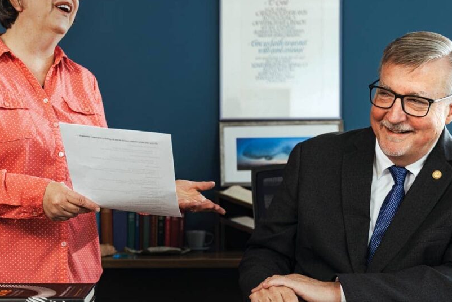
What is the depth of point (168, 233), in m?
3.53
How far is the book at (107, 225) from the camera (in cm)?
353.1
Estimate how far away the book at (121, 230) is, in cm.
354.9
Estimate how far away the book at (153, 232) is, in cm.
352.1
